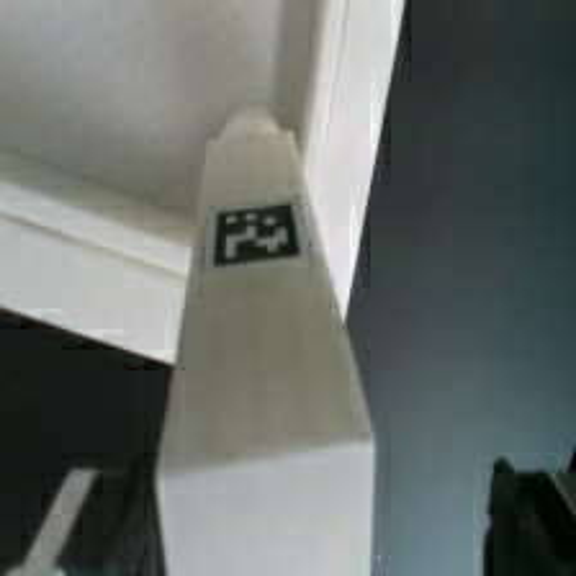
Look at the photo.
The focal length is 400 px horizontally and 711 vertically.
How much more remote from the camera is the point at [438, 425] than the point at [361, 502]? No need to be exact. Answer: 16 centimeters
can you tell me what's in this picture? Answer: a long white square-sided piece with a black and white tag and a rounded end sits over the corner of a white panel with raised edges, on a dark surface.
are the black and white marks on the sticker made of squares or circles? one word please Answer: squares
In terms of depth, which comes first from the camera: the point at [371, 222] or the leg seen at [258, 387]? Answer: the leg seen at [258, 387]
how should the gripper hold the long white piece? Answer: grip it firmly across two opposite flat sides so it doesn't twist.
